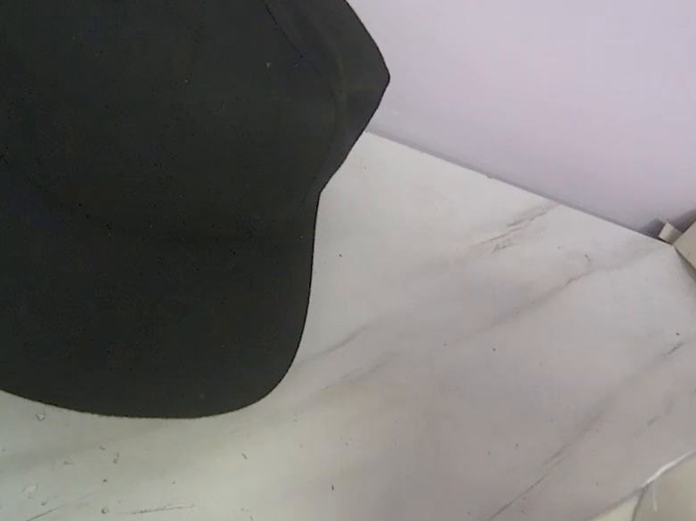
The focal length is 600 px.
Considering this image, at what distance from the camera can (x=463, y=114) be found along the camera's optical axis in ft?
1.615

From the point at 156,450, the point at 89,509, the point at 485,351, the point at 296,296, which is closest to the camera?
the point at 89,509

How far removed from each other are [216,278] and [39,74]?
0.109 metres

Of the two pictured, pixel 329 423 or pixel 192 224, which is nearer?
pixel 192 224

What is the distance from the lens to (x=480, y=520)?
33.9cm

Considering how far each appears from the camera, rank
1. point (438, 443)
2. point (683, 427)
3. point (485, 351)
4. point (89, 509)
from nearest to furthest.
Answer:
1. point (89, 509)
2. point (438, 443)
3. point (485, 351)
4. point (683, 427)

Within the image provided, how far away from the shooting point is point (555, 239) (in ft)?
1.661

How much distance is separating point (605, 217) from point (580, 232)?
0.088 meters

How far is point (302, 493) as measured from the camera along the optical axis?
30.4cm

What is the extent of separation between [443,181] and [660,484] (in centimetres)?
31.7

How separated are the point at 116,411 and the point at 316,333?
5.02 inches

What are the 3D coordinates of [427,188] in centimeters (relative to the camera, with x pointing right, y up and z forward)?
(6.2, 5.1, 46.4)

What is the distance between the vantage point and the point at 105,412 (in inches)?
9.89

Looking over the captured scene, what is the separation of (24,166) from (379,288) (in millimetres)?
210

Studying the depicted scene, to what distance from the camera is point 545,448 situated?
38.7 cm

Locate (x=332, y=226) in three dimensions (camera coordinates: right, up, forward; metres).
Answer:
(-0.010, 0.020, 0.399)

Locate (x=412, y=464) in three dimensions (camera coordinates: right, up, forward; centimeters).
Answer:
(3.7, -11.0, 33.7)

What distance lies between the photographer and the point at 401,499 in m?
0.325

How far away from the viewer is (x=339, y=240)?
1.299ft

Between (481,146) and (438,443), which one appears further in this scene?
(481,146)

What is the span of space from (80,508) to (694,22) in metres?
0.479

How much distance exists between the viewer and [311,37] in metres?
0.292
